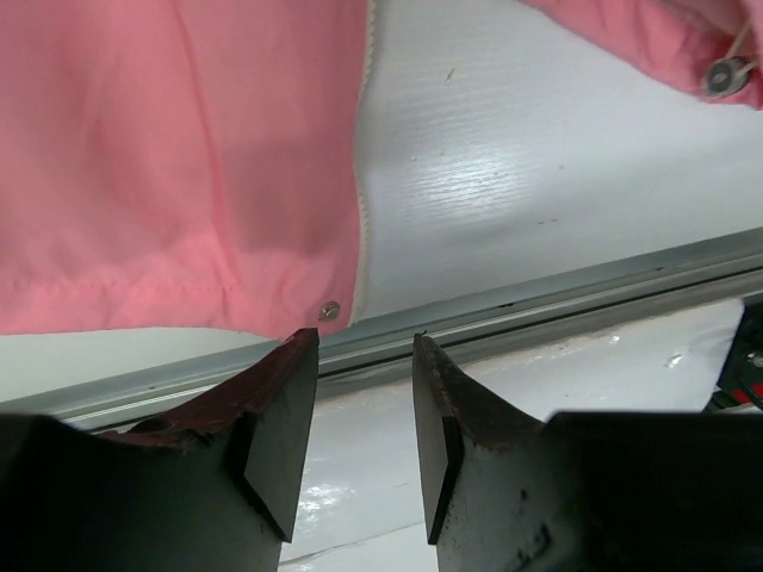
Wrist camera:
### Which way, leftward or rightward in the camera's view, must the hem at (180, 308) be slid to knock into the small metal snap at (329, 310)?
rightward

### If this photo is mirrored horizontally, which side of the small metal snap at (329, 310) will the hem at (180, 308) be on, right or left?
right

